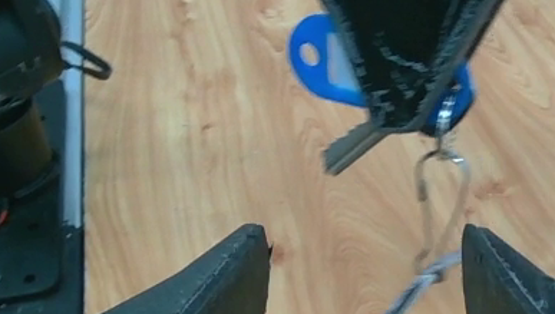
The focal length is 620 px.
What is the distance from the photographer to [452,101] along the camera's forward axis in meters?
0.135

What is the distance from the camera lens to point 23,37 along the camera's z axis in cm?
34.4

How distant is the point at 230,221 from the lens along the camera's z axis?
16.61 inches

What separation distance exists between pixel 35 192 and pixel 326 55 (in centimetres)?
31.9

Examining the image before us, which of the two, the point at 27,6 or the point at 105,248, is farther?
the point at 105,248

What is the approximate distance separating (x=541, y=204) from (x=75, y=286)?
31.9 centimetres

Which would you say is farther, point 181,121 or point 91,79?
point 91,79

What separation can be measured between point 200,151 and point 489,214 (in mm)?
217

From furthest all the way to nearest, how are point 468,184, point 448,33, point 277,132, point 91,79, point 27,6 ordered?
point 91,79
point 277,132
point 468,184
point 27,6
point 448,33

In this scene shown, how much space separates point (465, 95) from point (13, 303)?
12.62 inches

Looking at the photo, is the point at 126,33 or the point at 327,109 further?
the point at 126,33

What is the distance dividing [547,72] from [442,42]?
0.482m

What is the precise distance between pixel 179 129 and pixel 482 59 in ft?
0.932

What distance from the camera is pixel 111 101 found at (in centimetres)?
50.6

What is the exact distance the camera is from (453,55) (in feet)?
0.401

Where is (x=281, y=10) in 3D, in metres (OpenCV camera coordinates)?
(0.007, -0.141, 0.605)

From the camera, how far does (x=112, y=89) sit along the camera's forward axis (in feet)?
1.691

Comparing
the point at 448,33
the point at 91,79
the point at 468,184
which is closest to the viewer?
the point at 448,33

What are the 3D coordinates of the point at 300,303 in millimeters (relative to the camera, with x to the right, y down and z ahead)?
(15, 89, 377)

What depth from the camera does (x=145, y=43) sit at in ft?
1.839

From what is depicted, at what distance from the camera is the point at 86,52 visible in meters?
0.458

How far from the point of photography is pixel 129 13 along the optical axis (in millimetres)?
594

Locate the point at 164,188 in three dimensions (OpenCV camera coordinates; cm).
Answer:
(-7.6, 2.2, 44.1)
